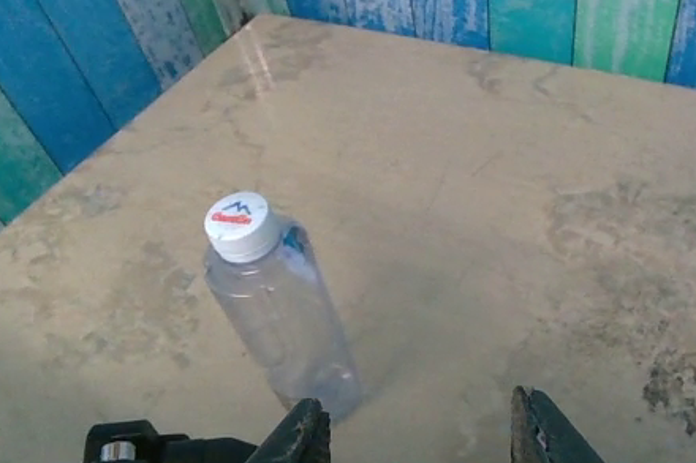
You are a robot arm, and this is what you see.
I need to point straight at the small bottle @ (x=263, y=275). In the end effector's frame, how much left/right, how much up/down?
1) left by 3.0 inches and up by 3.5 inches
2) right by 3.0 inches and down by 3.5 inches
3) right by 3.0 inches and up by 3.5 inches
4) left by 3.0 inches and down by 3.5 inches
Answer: 4) left by 3.0 inches and down by 3.5 inches
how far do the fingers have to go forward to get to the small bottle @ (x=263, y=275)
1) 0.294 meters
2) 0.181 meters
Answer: 2) 0.181 meters
